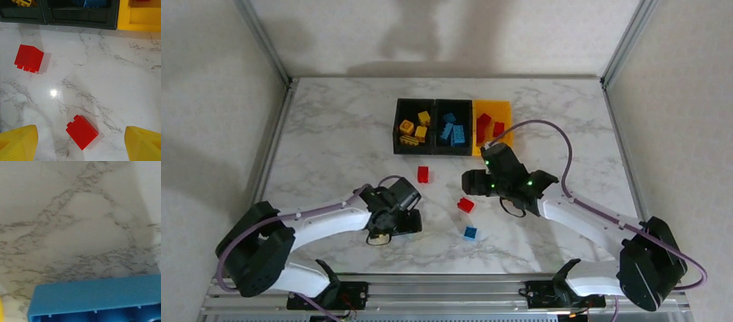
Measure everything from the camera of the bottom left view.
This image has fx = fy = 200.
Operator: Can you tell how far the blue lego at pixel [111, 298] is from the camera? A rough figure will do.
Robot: 7 cm
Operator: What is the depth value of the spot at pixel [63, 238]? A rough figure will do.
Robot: 9 cm
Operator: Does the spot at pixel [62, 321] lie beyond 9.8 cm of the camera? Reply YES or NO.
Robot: NO
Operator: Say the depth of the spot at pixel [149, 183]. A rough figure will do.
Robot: 8 cm
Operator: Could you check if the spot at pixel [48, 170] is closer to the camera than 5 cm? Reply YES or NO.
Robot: NO
